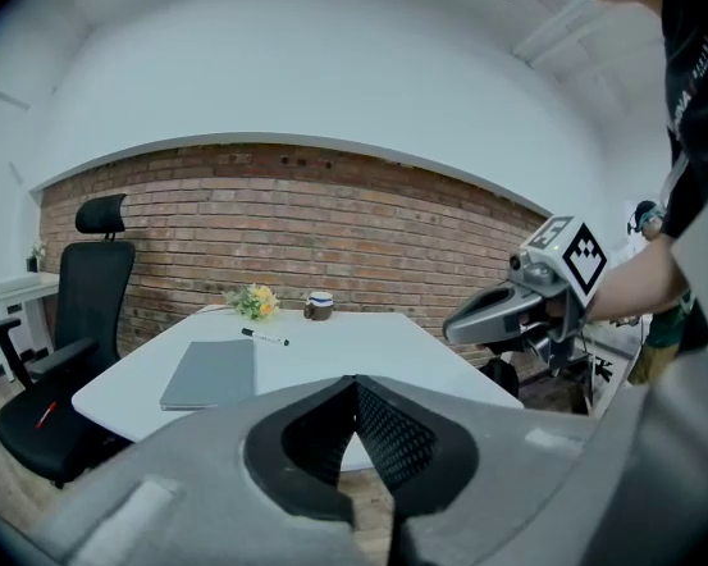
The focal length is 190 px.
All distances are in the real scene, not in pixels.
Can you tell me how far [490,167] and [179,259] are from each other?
1.585 m

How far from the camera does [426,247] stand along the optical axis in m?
0.919

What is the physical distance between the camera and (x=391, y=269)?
0.902m

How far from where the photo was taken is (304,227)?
2.651 ft

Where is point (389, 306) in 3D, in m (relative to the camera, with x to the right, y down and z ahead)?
(0.174, 0.116, 0.928)

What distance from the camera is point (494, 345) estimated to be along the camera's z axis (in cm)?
20.0

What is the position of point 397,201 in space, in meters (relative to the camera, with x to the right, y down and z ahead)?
(0.205, -0.385, 0.860)

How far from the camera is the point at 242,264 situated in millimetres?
783

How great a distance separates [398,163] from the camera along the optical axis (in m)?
0.832

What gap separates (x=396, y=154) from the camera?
71.9cm

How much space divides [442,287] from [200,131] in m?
1.339

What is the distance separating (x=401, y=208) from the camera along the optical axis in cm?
86.8

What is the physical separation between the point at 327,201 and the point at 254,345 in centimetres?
64.5

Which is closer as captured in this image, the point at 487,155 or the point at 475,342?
the point at 475,342

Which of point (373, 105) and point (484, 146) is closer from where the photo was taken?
point (373, 105)

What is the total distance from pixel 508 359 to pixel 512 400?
1.155m

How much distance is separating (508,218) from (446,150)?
0.646m

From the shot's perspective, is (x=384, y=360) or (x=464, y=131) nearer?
(x=384, y=360)

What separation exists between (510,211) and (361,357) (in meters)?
1.278

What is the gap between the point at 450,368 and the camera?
0.407 m

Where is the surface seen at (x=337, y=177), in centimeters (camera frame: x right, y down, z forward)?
(-7.5, -47.2, 79.8)

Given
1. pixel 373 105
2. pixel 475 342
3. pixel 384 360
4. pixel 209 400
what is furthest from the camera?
pixel 373 105

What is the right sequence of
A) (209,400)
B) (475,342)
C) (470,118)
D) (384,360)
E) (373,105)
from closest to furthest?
(475,342)
(209,400)
(384,360)
(373,105)
(470,118)
